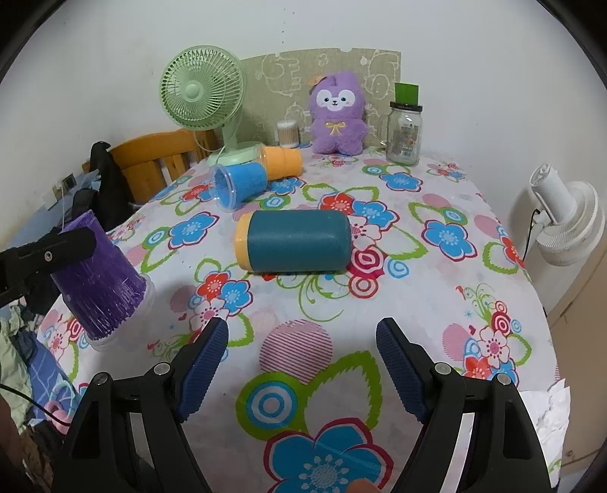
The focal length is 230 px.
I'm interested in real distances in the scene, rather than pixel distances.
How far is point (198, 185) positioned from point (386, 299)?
1.471 feet

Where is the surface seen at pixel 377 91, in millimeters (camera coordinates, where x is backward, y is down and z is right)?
(-466, -433, 196)

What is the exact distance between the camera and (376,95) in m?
0.475

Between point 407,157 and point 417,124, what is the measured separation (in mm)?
80

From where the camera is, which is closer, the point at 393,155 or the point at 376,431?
the point at 376,431

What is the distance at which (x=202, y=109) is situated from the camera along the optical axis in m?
0.405

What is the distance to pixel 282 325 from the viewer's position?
19.8 cm

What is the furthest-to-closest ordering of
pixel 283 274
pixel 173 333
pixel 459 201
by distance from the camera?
pixel 459 201
pixel 283 274
pixel 173 333

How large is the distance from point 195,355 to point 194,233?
0.281 m

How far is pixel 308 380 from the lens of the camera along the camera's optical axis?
6.28 inches

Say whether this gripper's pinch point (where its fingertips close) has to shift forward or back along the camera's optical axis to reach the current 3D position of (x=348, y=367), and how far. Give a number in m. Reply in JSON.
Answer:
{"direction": "forward", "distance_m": 0.035}

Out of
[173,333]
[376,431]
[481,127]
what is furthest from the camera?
[481,127]

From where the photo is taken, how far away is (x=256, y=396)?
152mm

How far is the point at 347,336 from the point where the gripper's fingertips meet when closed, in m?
0.072

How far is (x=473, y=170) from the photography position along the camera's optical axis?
1.682 feet

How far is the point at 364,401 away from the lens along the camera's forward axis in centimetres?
14.2

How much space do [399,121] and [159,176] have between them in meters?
0.880

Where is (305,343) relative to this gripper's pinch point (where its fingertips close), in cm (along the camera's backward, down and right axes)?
(-5.5, 3.3, 0.2)

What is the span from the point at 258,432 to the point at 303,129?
2.212 ft

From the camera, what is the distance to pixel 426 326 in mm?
180

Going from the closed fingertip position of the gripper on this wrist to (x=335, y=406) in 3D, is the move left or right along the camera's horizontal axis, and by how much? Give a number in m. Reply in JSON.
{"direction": "right", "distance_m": 0.023}

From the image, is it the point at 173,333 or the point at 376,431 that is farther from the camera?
the point at 173,333

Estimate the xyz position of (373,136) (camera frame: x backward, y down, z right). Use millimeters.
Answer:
(-552, -335, 194)

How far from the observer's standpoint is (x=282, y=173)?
0.402 metres

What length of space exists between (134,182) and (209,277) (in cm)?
93.8

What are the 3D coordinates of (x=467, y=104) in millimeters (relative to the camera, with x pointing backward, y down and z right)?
(-400, -413, 443)
